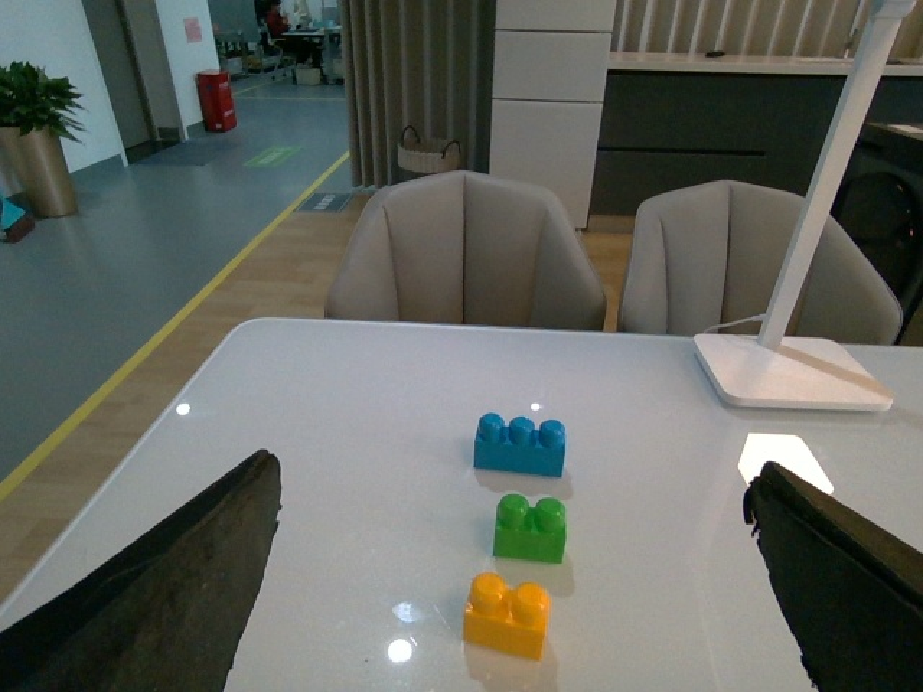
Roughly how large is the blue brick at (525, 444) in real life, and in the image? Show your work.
Physical size ~ 9.1 cm
Edges: (476, 439), (564, 449)
Size in pixels = sqrt((564 - 476)**2 + (449 - 439)**2) = 89 px
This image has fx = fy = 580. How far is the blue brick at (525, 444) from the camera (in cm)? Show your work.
Depth = focal length * physical size / size in pixels = 580 * 9.1 / 89 = 59.3 cm
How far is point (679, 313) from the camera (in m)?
0.996
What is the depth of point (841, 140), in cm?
67.5
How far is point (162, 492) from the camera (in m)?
0.596
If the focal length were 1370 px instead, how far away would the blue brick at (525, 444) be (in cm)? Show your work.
Depth = focal length * physical size / size in pixels = 1370 * 9.1 / 89 = 140.1 cm
